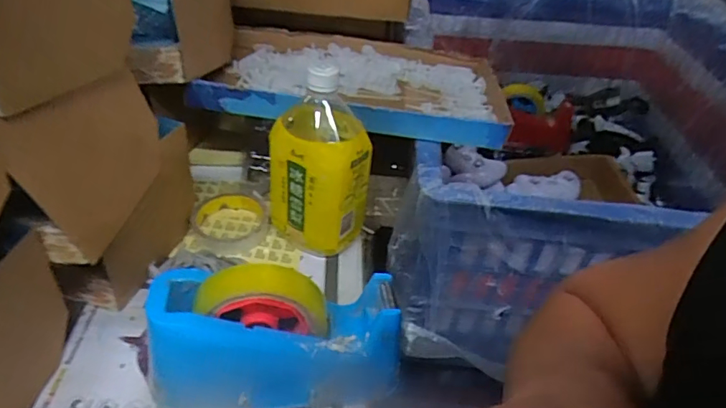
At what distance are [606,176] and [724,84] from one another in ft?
0.829

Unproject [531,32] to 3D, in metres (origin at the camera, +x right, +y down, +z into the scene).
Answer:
(0.383, -0.393, 1.208)

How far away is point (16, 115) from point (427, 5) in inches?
35.27

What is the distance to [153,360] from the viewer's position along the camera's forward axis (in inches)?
14.38

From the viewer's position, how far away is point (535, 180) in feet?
3.137

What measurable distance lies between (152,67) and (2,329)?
29.7cm

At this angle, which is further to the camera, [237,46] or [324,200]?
[237,46]

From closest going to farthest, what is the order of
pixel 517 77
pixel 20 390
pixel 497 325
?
pixel 20 390
pixel 497 325
pixel 517 77

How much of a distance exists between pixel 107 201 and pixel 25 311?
0.363 ft

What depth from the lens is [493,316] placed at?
61.8 centimetres

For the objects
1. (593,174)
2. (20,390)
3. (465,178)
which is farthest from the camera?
(593,174)

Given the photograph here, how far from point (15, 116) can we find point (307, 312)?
0.246 metres

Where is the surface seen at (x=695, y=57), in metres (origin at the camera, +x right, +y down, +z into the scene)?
(0.715, -0.315, 1.173)

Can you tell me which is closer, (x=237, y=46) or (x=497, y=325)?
(x=497, y=325)

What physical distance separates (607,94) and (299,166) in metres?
1.083

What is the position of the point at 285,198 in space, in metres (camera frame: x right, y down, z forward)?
(-0.083, -0.005, 0.523)

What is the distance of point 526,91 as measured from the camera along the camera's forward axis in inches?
44.34

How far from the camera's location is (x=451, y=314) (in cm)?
61.8

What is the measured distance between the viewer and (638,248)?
0.543m

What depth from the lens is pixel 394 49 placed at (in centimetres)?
70.3

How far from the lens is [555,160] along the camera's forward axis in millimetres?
999

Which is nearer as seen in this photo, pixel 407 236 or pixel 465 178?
pixel 407 236

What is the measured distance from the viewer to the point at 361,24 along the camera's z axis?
2.272 feet
